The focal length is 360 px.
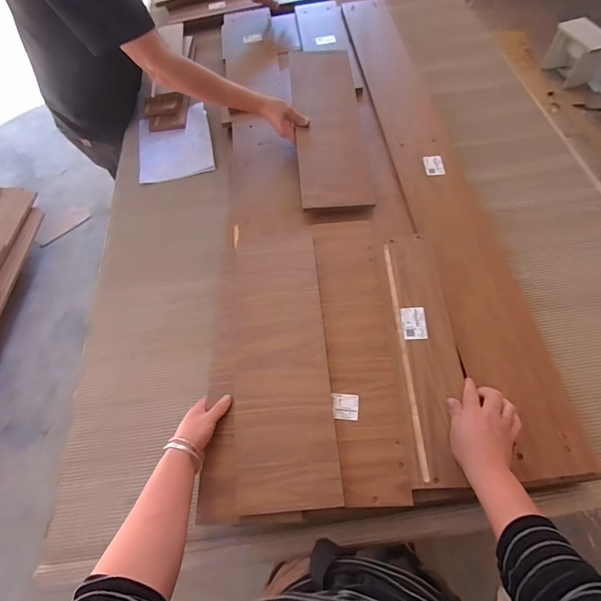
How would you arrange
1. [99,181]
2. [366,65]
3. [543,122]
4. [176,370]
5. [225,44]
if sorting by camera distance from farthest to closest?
[99,181] → [225,44] → [366,65] → [543,122] → [176,370]

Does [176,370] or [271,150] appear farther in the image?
[271,150]

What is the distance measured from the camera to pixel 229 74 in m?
1.046

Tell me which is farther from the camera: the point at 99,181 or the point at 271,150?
the point at 99,181

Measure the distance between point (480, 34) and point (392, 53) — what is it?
323 mm

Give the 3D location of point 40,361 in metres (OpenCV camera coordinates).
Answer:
(-1.148, 0.267, 1.618)

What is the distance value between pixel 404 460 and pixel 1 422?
165.8cm

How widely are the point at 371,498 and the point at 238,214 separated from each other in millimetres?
625

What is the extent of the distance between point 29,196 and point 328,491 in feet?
6.661

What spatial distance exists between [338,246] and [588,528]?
48.84 inches

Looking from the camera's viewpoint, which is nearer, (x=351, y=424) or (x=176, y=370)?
(x=351, y=424)

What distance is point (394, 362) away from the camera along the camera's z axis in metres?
0.618

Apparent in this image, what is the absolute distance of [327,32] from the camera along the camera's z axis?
1.108m

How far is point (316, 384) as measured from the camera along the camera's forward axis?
60.4 centimetres

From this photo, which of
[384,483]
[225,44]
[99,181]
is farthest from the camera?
[99,181]

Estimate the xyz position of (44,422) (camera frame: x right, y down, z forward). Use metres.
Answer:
(-1.012, 0.483, 1.454)

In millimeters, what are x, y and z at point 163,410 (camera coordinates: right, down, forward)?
(-264, 212, 706)

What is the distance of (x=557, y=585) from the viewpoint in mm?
345

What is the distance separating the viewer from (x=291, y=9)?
1.176 meters

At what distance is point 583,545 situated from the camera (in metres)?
1.140

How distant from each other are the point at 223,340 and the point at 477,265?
492 mm

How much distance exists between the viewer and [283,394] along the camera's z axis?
60.3 centimetres

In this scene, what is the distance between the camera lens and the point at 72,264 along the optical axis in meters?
1.801
